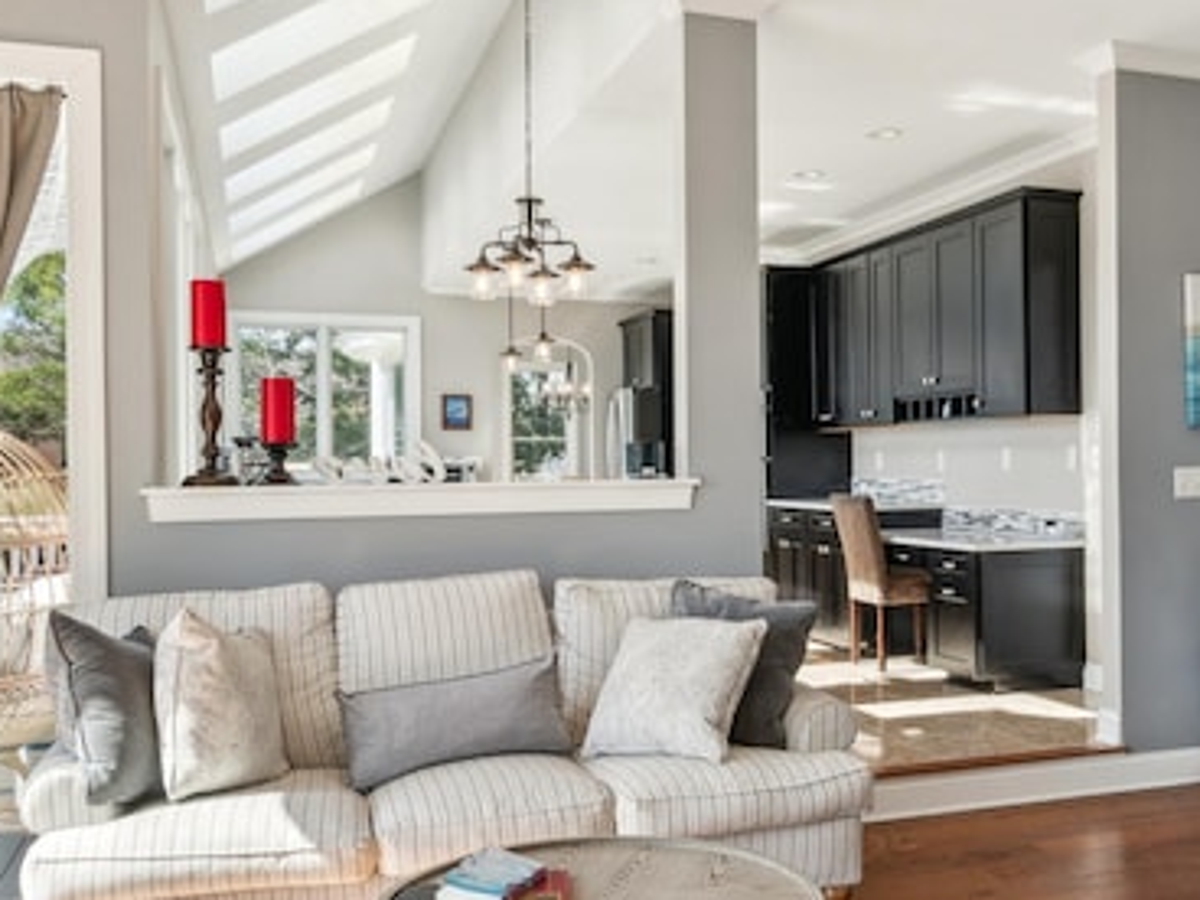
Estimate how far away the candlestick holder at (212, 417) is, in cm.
350.9
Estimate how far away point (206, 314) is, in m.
3.43
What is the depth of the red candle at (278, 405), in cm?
351.6
